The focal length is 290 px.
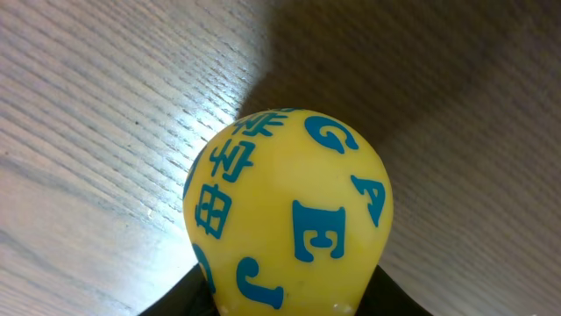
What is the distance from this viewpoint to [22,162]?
126 mm

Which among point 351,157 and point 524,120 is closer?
point 351,157

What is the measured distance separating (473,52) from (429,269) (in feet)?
0.332

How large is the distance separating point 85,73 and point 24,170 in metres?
0.060

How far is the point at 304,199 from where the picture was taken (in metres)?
0.062

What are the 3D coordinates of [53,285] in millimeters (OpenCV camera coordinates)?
(-131, 72, 161)

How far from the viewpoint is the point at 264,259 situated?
6.2cm

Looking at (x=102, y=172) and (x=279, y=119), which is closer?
(x=279, y=119)

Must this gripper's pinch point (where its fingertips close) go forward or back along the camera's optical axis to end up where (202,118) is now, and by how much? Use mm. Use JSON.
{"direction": "forward", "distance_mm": 18}

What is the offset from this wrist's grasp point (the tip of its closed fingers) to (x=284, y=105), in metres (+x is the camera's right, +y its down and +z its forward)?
(0.002, -0.054, 0.014)

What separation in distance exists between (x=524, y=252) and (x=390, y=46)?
117 mm

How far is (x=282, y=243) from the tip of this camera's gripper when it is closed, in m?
0.037

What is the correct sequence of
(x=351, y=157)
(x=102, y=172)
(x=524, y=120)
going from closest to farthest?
(x=351, y=157)
(x=524, y=120)
(x=102, y=172)

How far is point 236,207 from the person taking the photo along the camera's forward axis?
64 millimetres

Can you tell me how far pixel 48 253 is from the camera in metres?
0.150

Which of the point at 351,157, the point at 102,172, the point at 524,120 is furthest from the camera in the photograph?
the point at 102,172

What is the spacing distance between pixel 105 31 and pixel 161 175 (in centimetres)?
5.9

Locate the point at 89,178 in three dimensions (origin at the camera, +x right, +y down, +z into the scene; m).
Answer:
(-0.087, 0.009, 0.128)

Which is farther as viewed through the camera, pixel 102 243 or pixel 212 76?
pixel 102 243

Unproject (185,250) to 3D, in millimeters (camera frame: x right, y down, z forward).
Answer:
(-49, 46, 143)

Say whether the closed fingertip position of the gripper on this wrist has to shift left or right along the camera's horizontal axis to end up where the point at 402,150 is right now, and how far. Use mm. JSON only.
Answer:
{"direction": "right", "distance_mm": 49}

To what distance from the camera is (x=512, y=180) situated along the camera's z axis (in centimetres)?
11.6

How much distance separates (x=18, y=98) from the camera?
0.373ft

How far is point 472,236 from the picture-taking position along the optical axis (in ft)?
0.425

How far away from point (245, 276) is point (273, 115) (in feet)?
0.135

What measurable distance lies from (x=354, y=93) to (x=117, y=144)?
0.325 feet

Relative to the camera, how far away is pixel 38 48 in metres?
0.105
